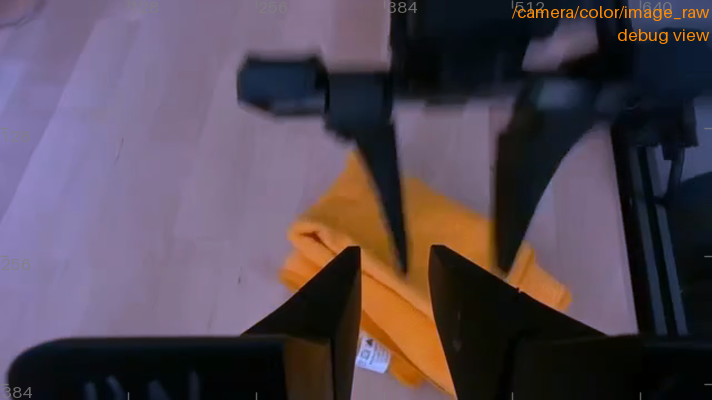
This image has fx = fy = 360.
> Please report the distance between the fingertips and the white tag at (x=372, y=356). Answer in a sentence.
Distance from the claw tips to the white tag at (x=372, y=356) is estimated at 0.147 metres.
